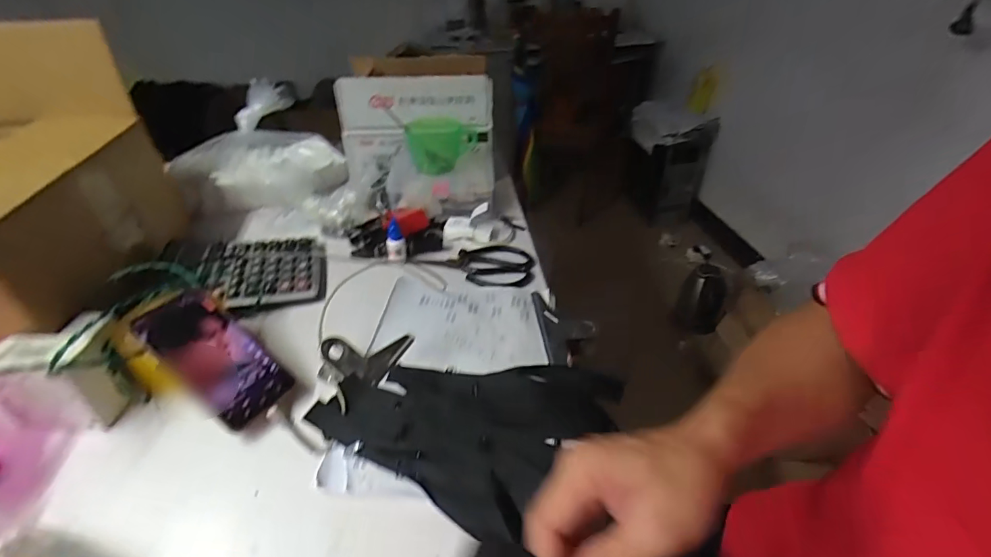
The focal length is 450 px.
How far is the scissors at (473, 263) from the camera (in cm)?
67.4
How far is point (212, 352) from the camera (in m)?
0.46
